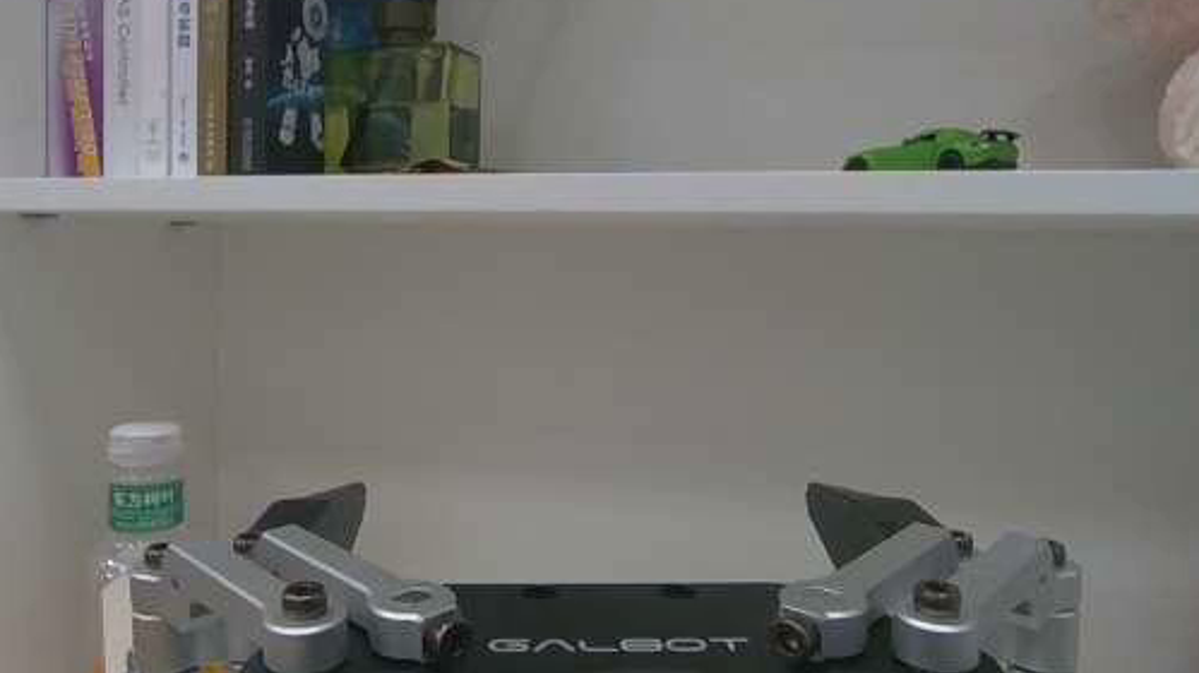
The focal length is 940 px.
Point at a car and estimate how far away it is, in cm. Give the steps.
Pixel: (933, 150)
Opposite edges: (856, 151), (1021, 147)
Span in pixels = √((1021 - 856)² + (151 - 147)²) = 165 px
Real span ≈ 7.5 cm
Depth = focal length × real span / span in pixels = 940 × 7.5 / 165 = 42.7 cm
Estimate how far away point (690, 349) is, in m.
0.655
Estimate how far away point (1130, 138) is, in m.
0.575
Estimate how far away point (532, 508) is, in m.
0.690
